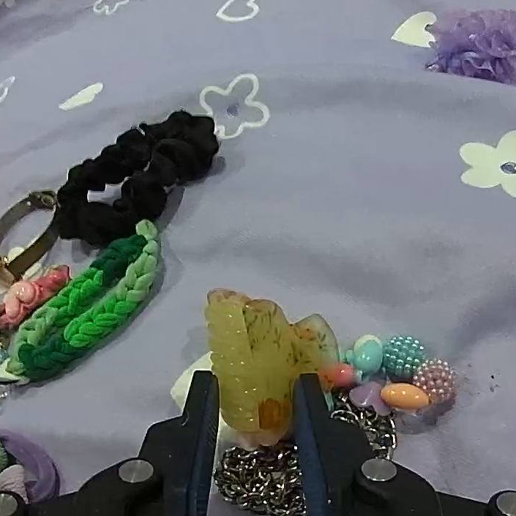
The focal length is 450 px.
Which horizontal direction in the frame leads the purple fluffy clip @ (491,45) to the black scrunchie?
left
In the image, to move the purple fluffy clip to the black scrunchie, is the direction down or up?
down
